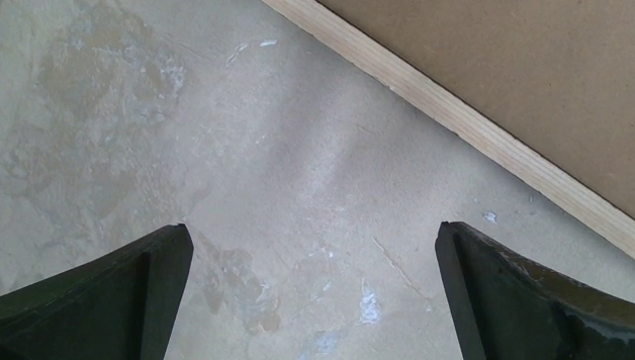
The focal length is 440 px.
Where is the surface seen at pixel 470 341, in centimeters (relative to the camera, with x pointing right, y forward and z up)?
(4.4, 12.4, -4.6)

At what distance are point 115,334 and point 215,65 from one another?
16.6 cm

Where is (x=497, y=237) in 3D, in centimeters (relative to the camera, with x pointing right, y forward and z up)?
(9.8, 23.2, -3.1)

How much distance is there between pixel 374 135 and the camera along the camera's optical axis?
0.230 m

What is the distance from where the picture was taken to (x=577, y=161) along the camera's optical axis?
0.210 metres

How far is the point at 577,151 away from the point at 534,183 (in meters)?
0.027

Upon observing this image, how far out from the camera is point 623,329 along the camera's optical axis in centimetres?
5.9

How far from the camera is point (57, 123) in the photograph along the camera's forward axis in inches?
10.37

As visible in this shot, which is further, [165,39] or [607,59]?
[165,39]

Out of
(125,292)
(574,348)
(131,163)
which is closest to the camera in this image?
(574,348)

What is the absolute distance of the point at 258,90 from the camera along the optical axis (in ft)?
0.773

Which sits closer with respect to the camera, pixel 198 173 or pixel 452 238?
pixel 452 238

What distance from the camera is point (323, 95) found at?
230 mm

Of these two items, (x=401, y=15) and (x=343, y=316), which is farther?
(x=343, y=316)

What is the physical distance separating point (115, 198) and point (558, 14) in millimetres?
263

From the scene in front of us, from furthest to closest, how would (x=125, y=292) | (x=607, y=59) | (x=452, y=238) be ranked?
1. (x=607, y=59)
2. (x=452, y=238)
3. (x=125, y=292)

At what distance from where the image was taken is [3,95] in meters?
0.265

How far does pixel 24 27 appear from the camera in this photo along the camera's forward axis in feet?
0.826

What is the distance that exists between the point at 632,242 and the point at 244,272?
20.9 cm

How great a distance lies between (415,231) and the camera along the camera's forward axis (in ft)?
0.786

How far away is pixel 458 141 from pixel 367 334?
12.6 centimetres

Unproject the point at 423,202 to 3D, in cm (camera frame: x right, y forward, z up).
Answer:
(5.8, 23.5, -1.2)

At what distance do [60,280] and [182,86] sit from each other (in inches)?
6.47
